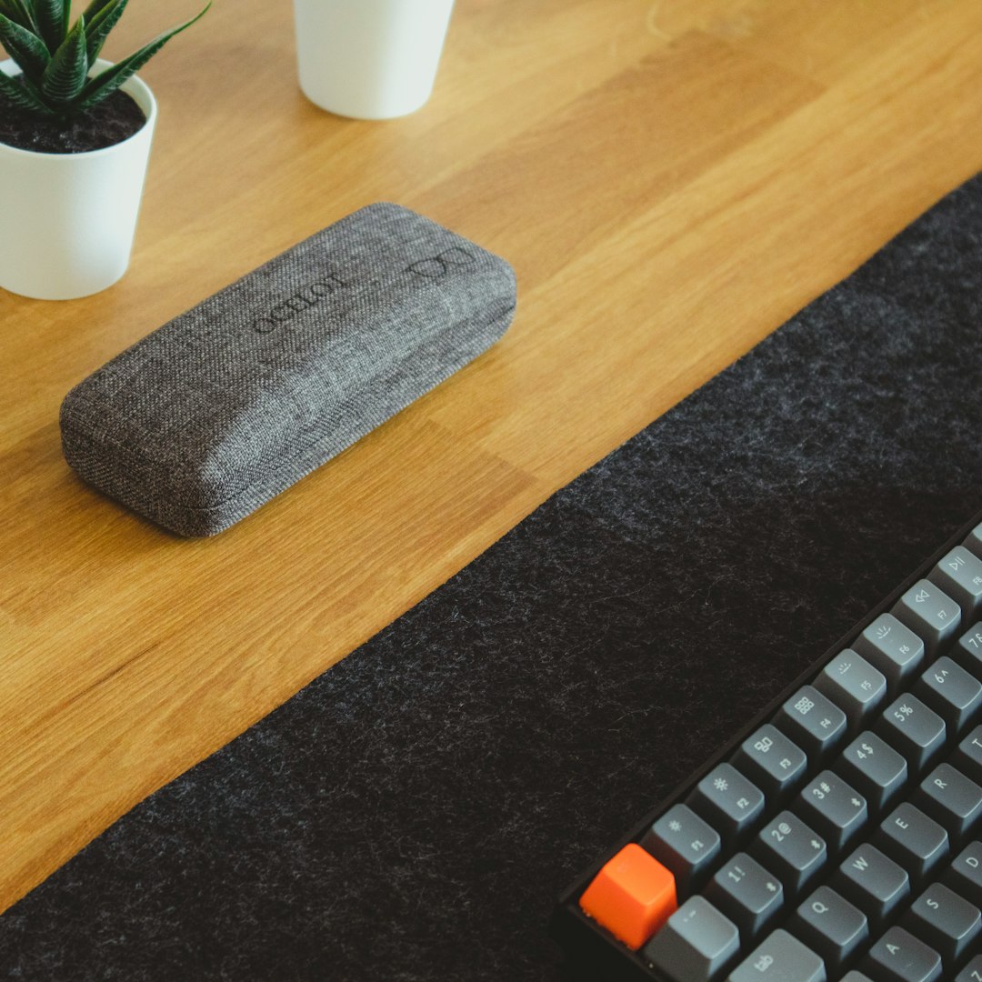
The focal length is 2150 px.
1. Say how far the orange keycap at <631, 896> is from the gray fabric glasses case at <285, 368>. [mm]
190 mm.
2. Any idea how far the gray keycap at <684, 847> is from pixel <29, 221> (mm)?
283 mm.
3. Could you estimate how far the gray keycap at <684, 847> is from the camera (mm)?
503 mm.
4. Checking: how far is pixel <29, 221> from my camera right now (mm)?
643 mm.
